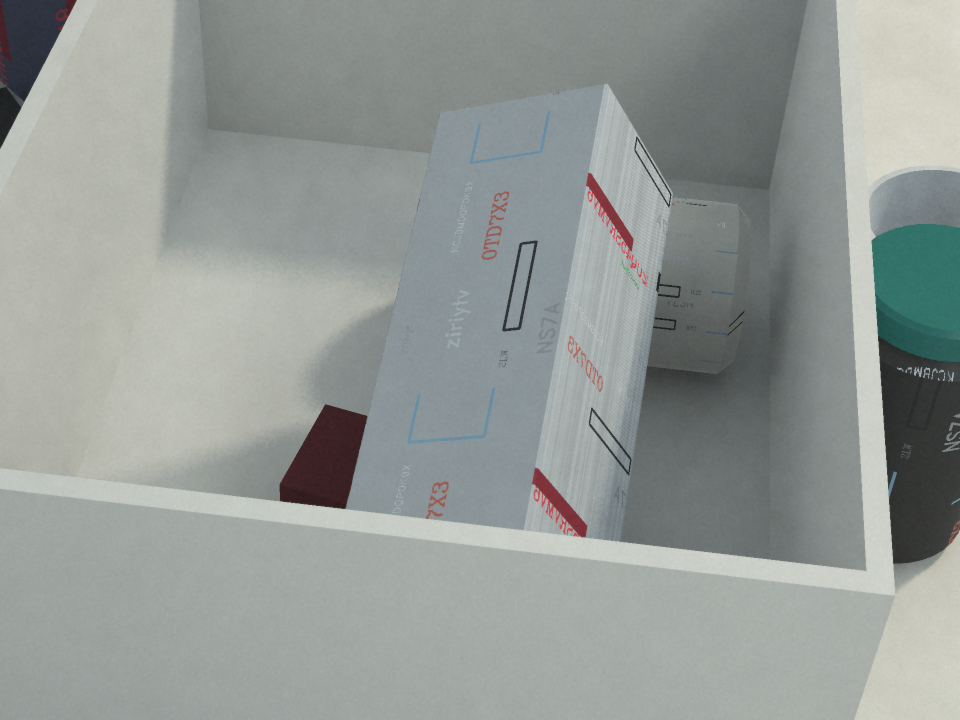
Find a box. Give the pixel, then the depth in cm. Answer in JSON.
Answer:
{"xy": [521, 322], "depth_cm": 60.9}

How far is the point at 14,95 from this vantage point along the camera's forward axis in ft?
3.02

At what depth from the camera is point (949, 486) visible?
0.68m

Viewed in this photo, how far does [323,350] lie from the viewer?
79.0 cm

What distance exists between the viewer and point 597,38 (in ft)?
2.75

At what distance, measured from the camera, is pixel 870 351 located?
0.56m

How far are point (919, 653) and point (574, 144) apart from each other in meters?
0.24

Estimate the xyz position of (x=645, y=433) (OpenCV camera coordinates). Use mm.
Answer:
(71, 32, 762)

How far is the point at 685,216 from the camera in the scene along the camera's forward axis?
29.57 inches

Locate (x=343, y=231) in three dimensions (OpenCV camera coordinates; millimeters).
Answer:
(-65, -61, 849)

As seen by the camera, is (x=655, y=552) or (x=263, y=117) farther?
(x=263, y=117)

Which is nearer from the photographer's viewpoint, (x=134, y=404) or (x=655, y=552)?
(x=655, y=552)

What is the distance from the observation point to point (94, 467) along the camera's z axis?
2.406ft

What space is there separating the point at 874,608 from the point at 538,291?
17.6 centimetres

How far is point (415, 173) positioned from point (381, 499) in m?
0.32

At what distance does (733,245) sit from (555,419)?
0.611 ft

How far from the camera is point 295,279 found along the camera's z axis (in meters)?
0.82

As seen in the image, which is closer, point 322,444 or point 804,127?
point 322,444
